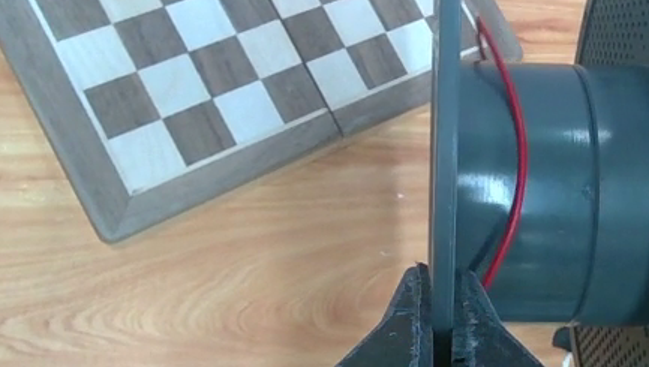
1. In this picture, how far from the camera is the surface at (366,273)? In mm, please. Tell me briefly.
Depth: 405 mm.
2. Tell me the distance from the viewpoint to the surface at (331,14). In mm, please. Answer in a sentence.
Its depth is about 416 mm.
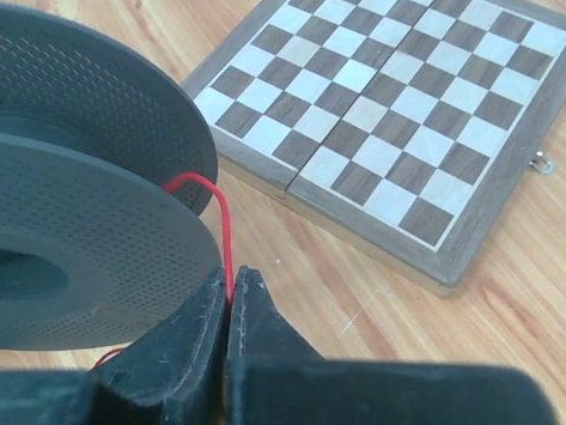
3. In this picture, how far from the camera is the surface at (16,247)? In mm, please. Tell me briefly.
Depth: 190 mm.
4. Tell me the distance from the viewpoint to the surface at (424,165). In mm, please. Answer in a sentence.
Its depth is about 411 mm.
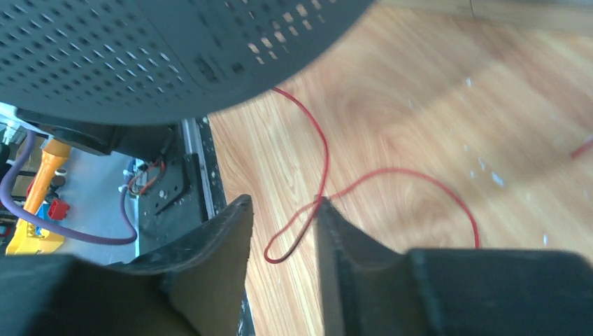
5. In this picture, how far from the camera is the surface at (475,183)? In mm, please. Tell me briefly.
Depth: 181 mm.
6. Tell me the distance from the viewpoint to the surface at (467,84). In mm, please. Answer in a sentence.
Its depth is about 202 mm.
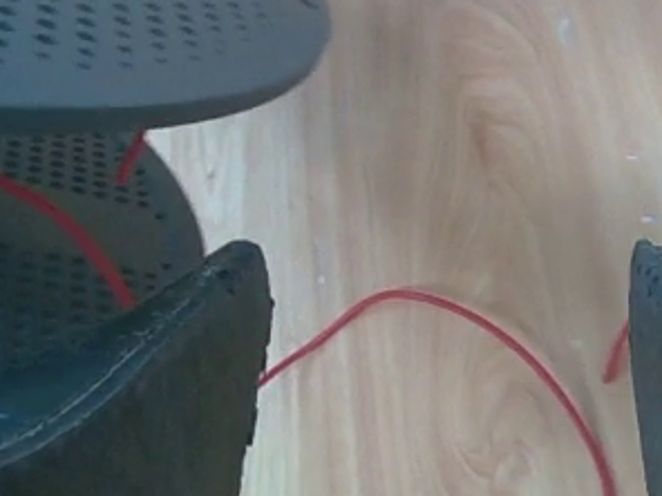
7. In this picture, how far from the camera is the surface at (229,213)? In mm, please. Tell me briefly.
Depth: 284 mm.
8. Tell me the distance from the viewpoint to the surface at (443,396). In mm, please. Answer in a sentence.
Its depth is about 227 mm.
